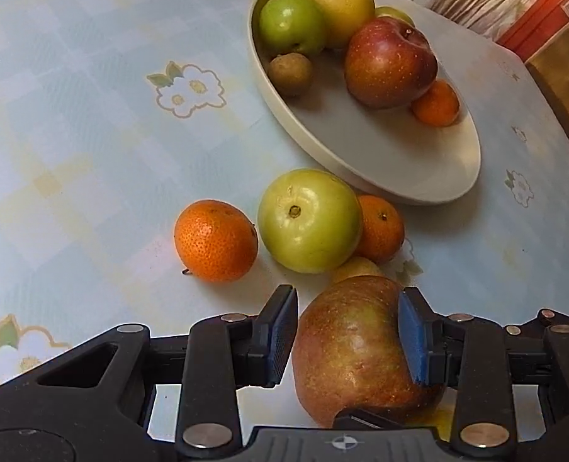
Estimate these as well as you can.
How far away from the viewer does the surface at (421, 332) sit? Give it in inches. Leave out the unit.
4.4

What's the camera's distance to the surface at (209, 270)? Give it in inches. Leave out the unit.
7.2

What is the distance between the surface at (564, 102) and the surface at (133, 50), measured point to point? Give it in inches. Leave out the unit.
32.0

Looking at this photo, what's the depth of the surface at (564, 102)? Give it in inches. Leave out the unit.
29.7

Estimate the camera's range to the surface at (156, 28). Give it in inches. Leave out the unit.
10.1

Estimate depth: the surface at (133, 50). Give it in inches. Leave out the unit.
9.4

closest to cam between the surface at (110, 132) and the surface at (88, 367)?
surface at (88, 367)

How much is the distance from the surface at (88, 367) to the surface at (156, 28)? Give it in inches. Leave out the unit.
8.9

